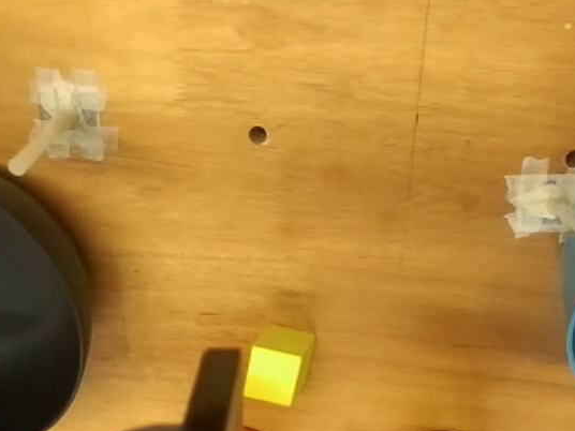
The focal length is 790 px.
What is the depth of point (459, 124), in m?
0.391
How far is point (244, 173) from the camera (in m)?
0.416
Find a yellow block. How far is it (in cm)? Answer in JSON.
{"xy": [281, 352], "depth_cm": 43.0}
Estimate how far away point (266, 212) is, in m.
0.425
